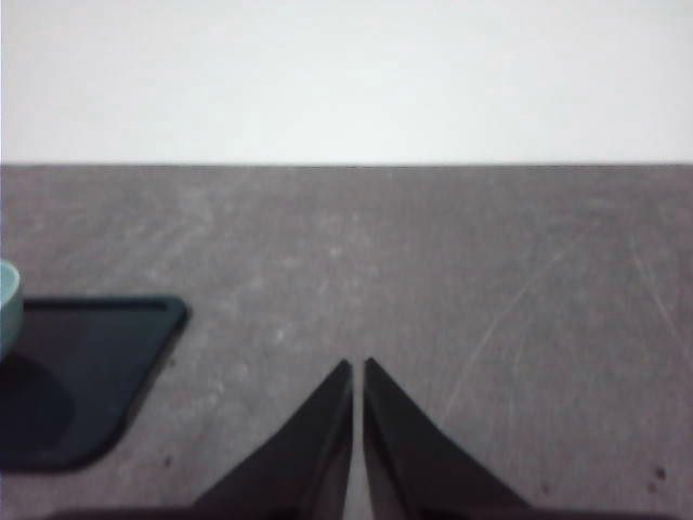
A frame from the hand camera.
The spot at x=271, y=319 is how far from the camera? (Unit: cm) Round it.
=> About 37 centimeters from the camera.
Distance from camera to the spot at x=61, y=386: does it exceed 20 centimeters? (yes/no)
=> Yes.
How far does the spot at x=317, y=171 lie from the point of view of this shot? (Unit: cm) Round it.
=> Looks like 68 centimeters.
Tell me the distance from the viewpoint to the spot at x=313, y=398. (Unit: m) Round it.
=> About 0.10 meters.
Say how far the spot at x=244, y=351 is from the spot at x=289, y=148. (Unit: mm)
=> About 426 millimeters.
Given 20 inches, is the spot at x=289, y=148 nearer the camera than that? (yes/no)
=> No.
